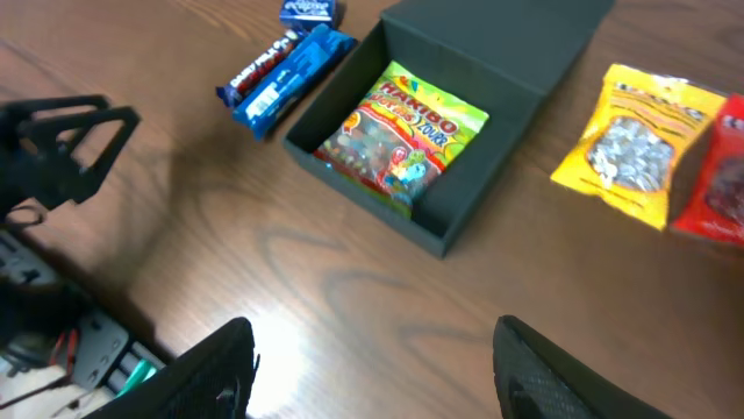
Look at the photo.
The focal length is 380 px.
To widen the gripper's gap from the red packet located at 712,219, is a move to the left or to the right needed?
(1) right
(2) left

(2) left

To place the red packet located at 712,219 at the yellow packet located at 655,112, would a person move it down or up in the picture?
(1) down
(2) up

(2) up

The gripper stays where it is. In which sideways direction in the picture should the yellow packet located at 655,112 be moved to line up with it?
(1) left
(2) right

(1) left

